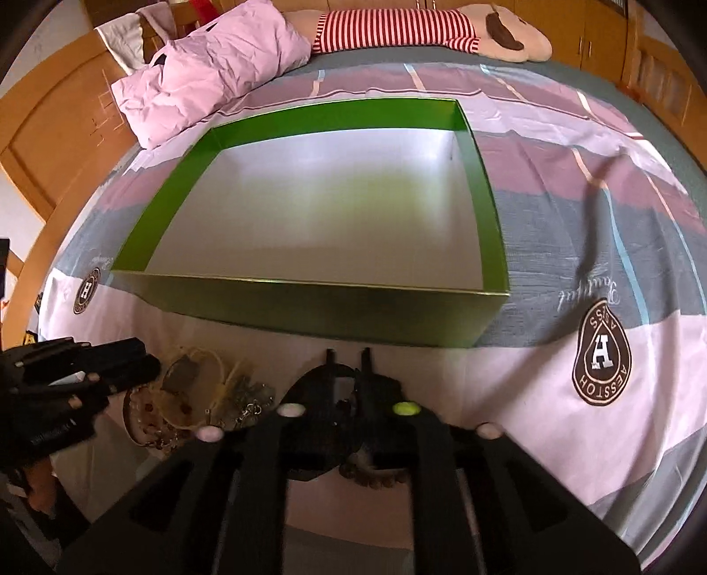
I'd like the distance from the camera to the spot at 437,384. around 153 mm
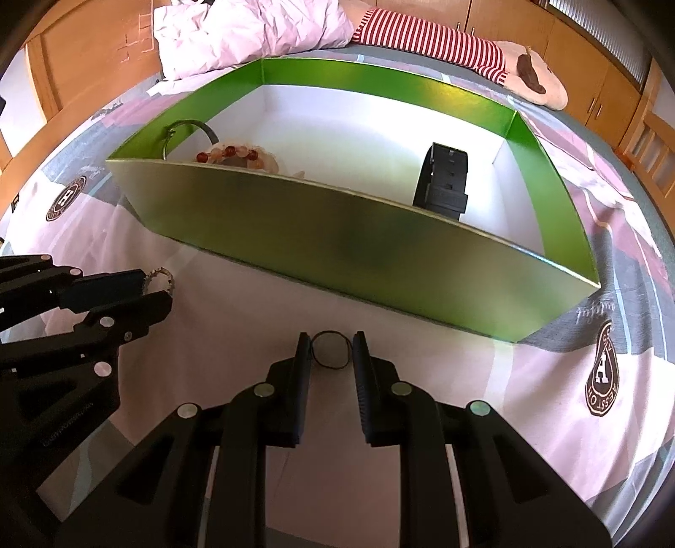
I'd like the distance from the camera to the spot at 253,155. around 163 mm
